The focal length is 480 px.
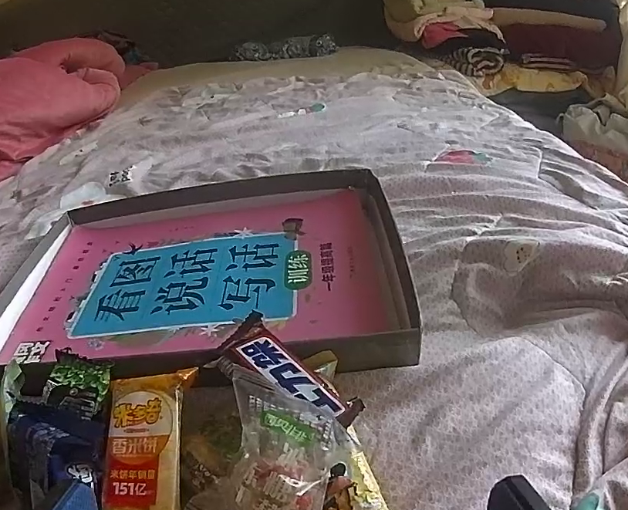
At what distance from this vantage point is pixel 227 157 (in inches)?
24.47

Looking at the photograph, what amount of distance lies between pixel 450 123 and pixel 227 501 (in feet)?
2.22

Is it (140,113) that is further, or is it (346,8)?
(346,8)

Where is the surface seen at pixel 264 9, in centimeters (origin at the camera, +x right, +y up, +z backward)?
(-20.7, 111.7, -192.3)

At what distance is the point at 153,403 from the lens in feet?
0.67

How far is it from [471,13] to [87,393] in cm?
183.5

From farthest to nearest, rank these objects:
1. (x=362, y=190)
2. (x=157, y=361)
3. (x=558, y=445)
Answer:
(x=362, y=190), (x=157, y=361), (x=558, y=445)

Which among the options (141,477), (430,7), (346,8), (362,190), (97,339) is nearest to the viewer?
(141,477)

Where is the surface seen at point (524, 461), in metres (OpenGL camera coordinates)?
(0.103, -0.095, -0.195)

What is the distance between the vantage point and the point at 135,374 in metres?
0.24

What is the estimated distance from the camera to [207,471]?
193mm

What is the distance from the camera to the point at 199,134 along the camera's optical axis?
731mm

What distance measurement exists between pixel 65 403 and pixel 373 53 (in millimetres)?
1735

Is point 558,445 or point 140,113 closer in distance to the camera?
point 558,445

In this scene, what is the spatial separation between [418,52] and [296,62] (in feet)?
1.58

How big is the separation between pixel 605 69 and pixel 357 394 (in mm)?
1918

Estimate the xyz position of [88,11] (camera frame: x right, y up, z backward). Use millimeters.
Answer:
(-1042, 1229, -1883)

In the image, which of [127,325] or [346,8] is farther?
[346,8]

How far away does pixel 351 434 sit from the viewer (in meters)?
0.21

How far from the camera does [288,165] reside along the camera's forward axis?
22.49 inches

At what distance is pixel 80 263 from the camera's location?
397 mm

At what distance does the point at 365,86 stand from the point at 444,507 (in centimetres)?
93.9

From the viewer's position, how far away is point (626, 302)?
0.955ft
